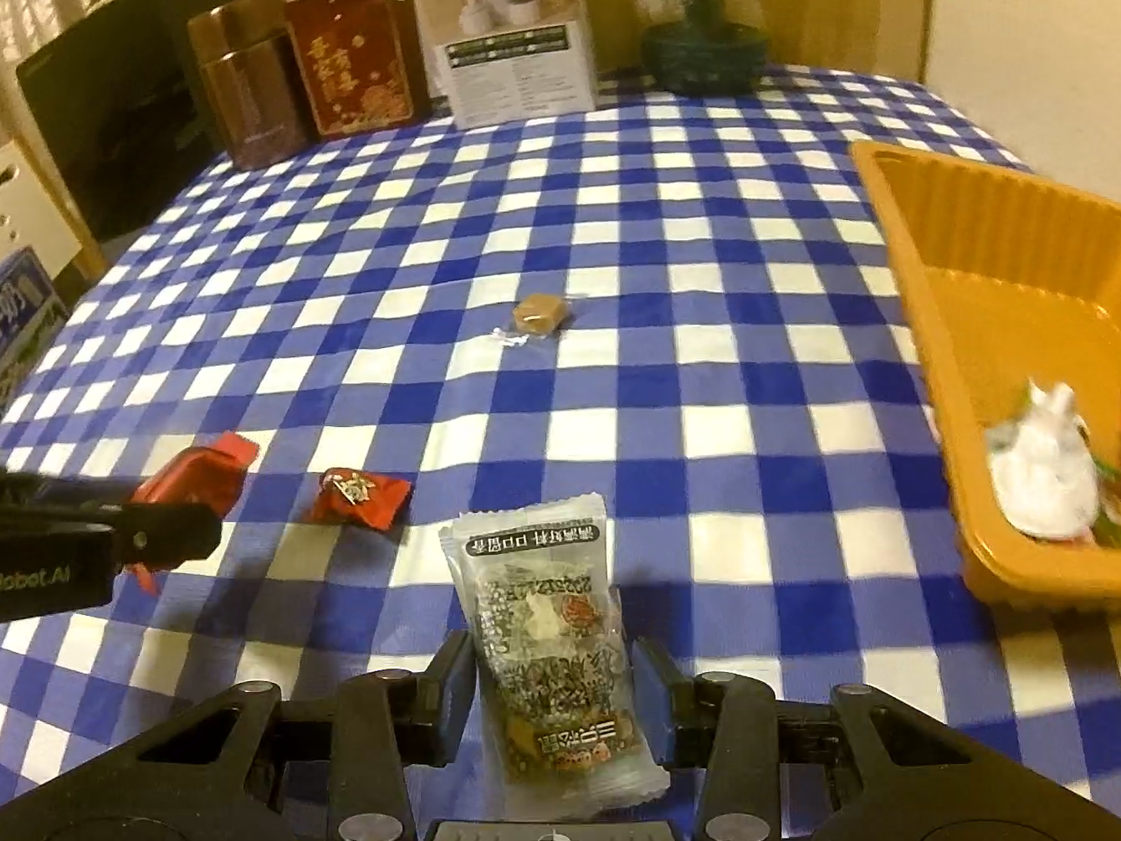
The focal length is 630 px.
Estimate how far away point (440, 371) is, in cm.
29.4
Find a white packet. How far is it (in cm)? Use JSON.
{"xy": [529, 571], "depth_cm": 14.2}
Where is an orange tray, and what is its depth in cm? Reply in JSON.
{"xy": [1021, 276], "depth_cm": 27.5}
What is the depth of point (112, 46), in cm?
54.3
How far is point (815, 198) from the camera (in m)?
0.355
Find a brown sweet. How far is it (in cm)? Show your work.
Location: (538, 314)
Opposite edges: (513, 314), (567, 314)
Size in the image = 567 - 513 = 54 px
True size ~ 2.6 cm
Depth = focal length * true size / size in the image = 630 * 2.6 / 54 = 30.3 cm
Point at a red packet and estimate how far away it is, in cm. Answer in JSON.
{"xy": [352, 495], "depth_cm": 23.6}
